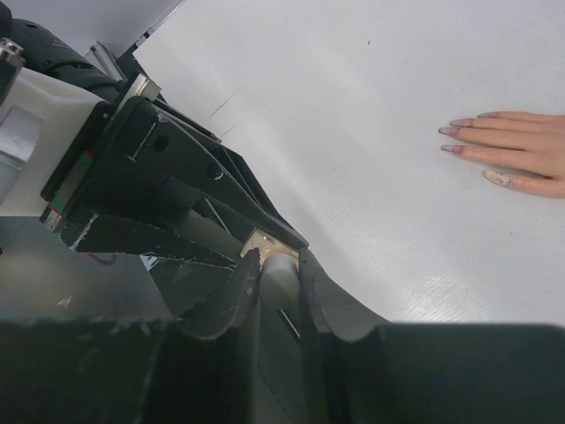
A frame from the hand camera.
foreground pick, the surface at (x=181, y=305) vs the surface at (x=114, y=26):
the surface at (x=181, y=305)
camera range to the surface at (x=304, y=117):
46.1 cm
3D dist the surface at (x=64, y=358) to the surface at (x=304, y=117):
45.6 cm
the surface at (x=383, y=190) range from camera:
41.3 cm
